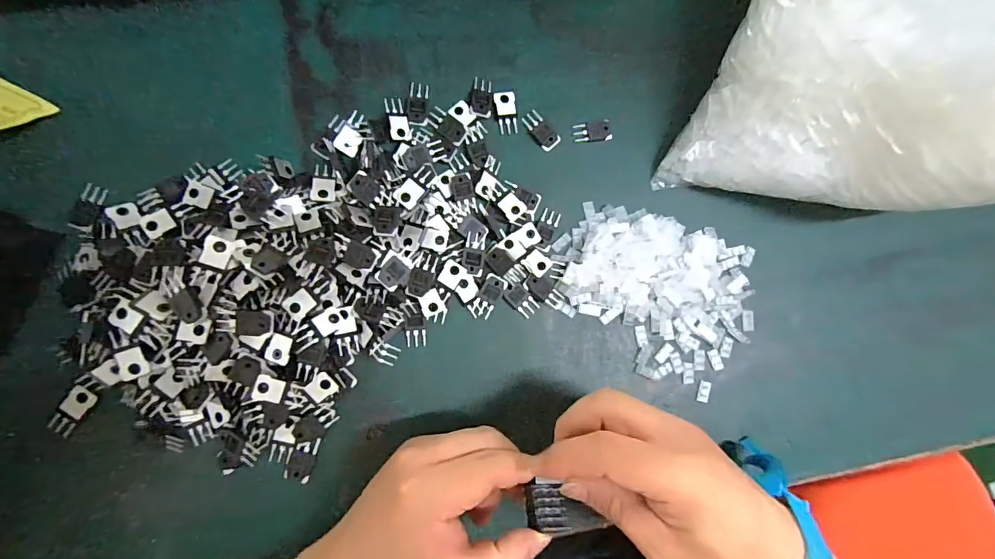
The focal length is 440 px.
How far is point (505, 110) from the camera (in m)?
0.33
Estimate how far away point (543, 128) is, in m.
0.33
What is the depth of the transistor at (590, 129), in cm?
33.7
